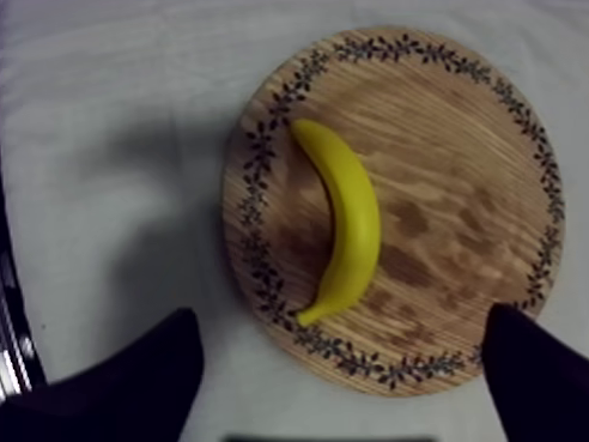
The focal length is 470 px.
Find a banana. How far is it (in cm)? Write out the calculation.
Pixel: (354, 207)
Edge pixels: (334, 132), (340, 310)
Size in pixels = √((340 − 334)² + (310 − 132)²) = 178 px
True size ≈ 12.6 cm
Distance = focal length × true size / size in pixels = 470 × 12.6 / 178 = 33.3 cm
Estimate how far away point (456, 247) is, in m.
0.38
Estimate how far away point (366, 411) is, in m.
0.35
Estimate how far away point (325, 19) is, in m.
0.36
